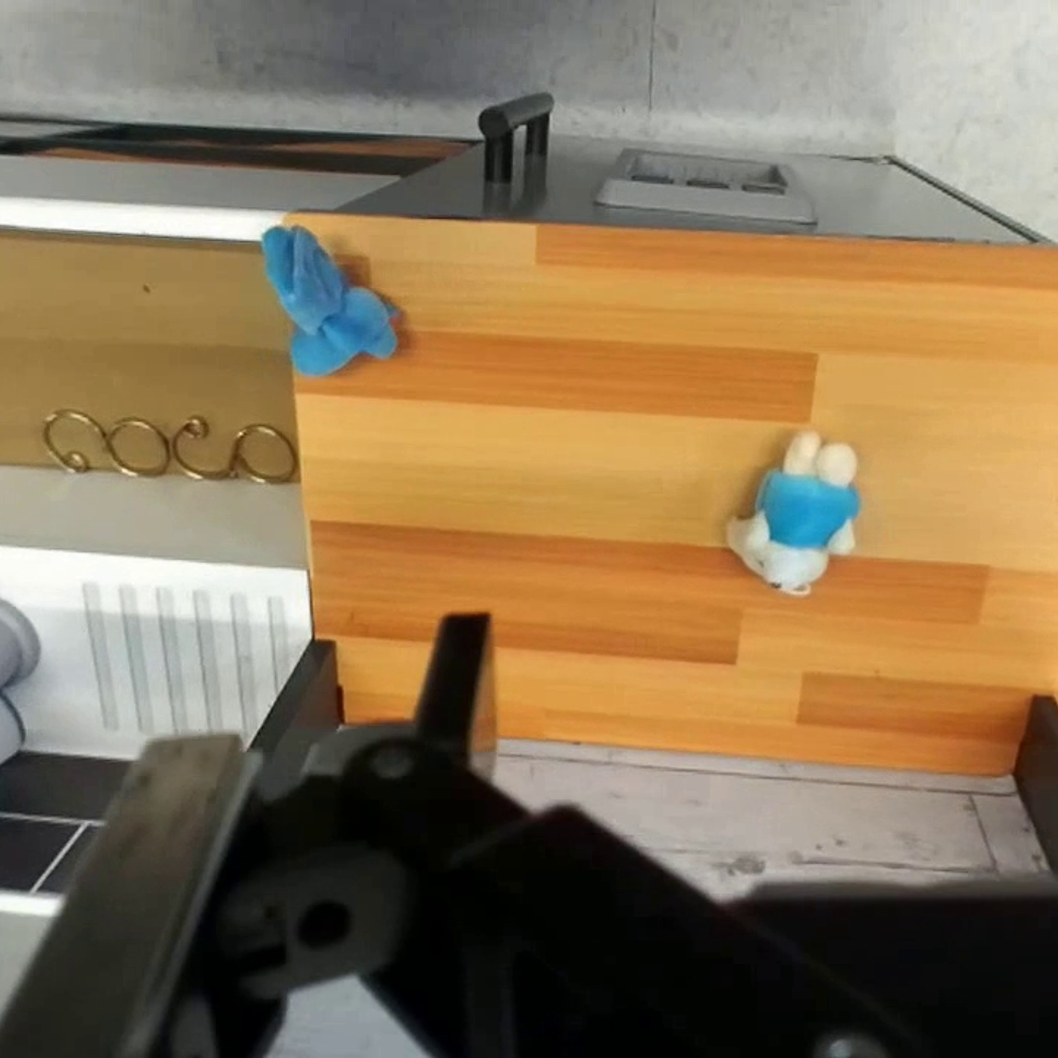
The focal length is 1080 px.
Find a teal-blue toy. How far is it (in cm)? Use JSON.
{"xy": [334, 306], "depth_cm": 41.5}
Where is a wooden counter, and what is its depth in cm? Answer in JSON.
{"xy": [999, 340], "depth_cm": 43.8}
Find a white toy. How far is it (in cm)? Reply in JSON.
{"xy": [804, 512], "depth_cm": 45.7}
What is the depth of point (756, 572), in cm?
48.3
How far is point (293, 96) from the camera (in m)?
0.993
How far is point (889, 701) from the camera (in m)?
0.512
